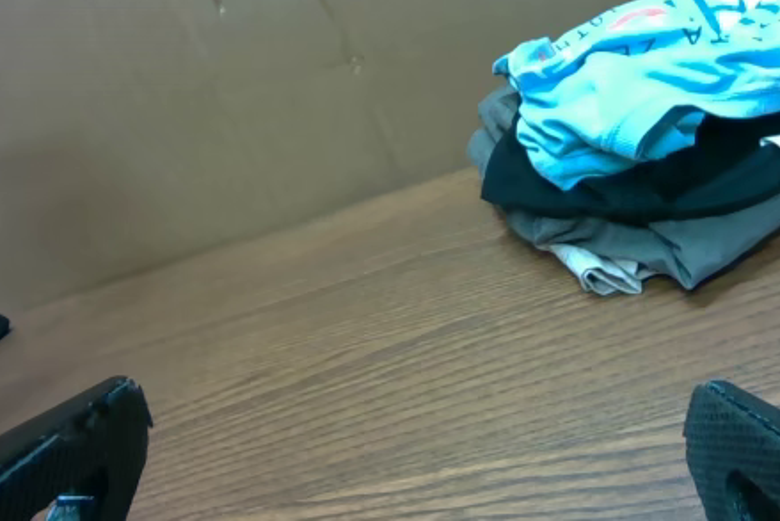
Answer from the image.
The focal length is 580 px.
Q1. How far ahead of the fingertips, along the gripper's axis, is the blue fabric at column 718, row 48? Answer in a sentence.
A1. Measured along the approach axis, the fingertips are short of the blue fabric at column 718, row 48 by 28.8 centimetres.

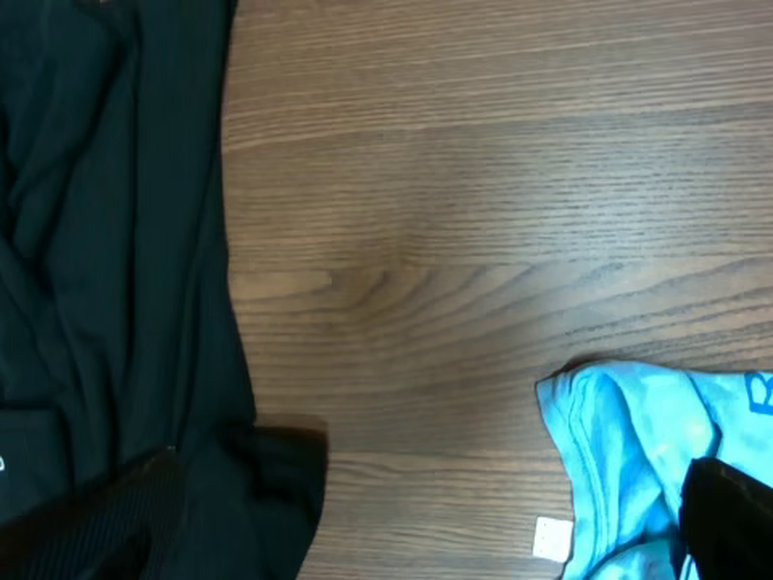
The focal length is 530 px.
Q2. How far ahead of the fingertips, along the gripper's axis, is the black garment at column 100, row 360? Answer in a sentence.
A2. Measured along the approach axis, the fingertips are short of the black garment at column 100, row 360 by 22.5 centimetres.

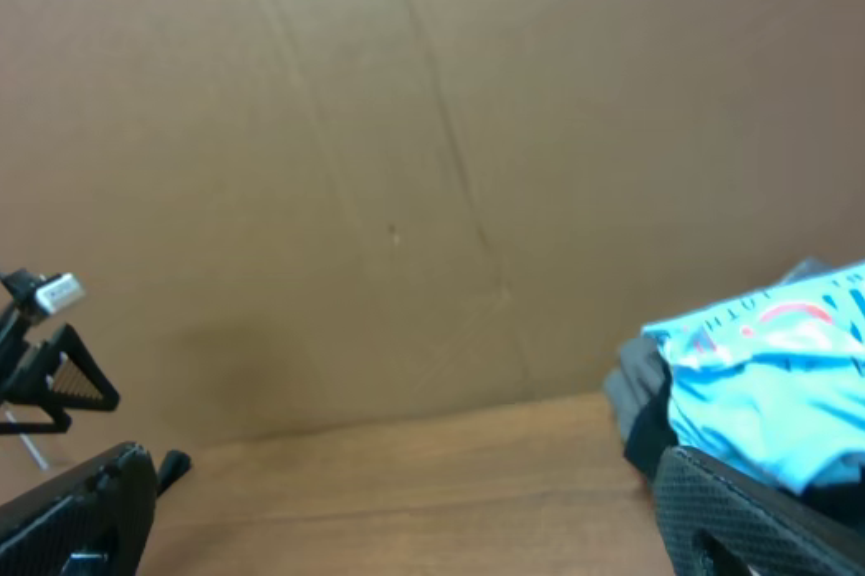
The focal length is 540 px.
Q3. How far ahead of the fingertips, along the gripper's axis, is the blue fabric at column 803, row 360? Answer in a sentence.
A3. Measured along the approach axis, the fingertips are short of the blue fabric at column 803, row 360 by 24.7 centimetres.

